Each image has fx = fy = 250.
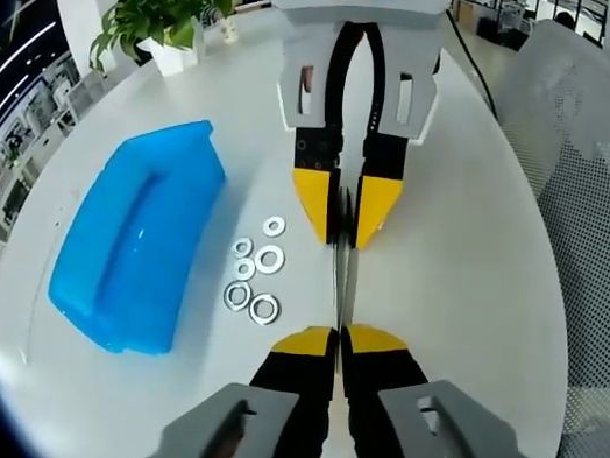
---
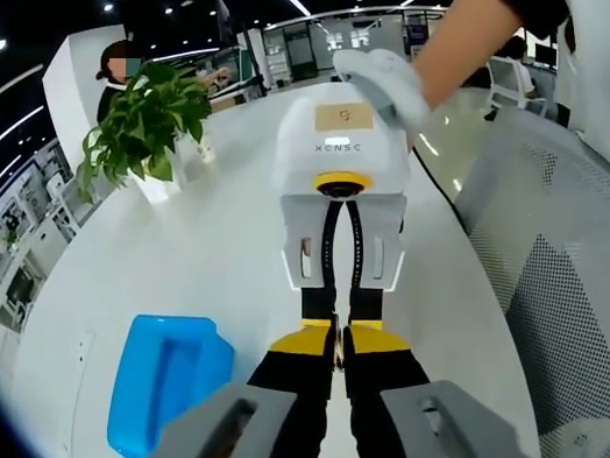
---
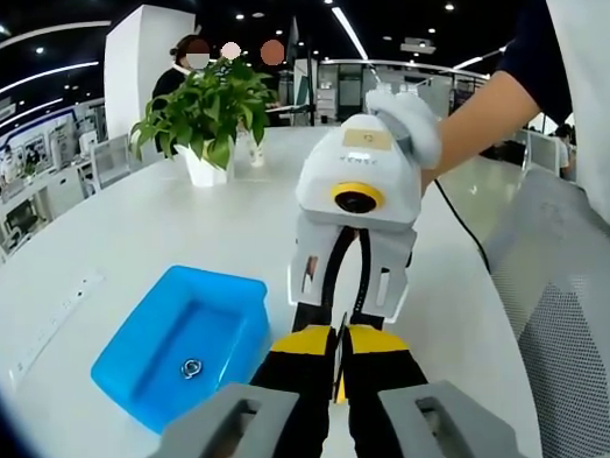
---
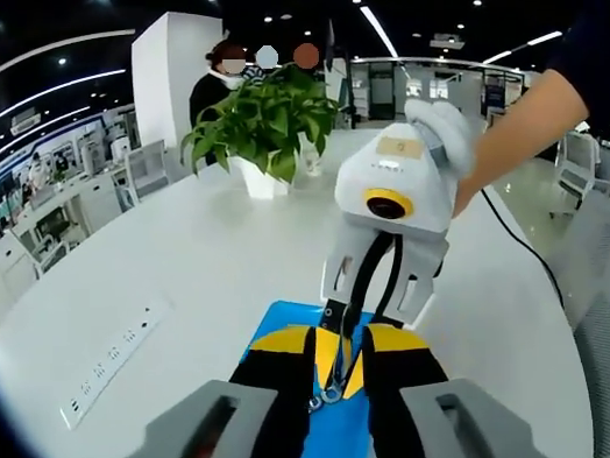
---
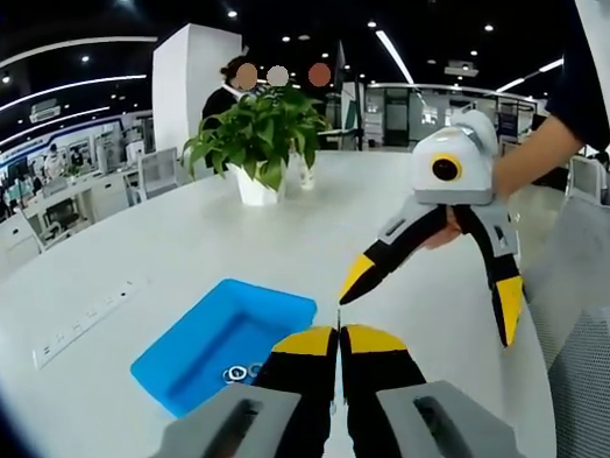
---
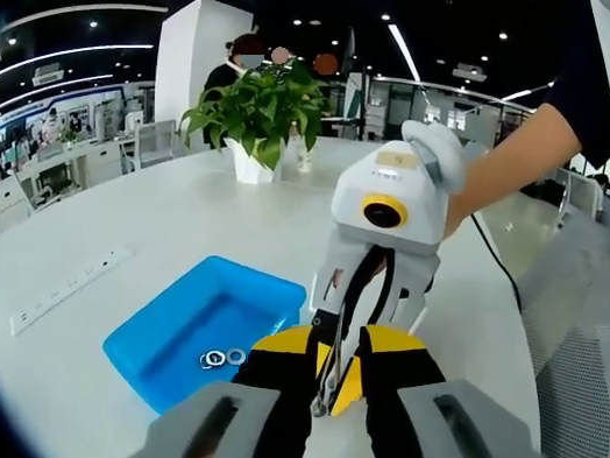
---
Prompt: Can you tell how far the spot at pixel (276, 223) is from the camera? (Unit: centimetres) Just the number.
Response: 45.7

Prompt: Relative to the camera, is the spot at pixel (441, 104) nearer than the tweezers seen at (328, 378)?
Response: No.

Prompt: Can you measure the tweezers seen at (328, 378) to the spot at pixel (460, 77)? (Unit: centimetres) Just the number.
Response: 613.7

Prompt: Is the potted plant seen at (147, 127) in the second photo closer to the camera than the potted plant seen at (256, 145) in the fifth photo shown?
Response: Yes.

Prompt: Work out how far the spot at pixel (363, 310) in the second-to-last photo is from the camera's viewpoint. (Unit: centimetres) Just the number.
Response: 28.8

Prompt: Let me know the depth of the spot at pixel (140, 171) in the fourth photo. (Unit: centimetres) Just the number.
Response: 199.3

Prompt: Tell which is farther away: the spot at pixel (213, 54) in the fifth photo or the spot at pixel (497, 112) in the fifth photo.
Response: spot at pixel (497, 112) in the fifth photo

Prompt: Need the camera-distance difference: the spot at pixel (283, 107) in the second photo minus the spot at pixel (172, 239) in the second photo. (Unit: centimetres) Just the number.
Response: 62.5

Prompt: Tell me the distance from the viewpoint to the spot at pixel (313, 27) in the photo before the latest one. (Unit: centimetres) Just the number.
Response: 296.2

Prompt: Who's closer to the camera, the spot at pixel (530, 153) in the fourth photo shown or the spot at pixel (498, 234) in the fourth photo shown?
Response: spot at pixel (530, 153) in the fourth photo shown

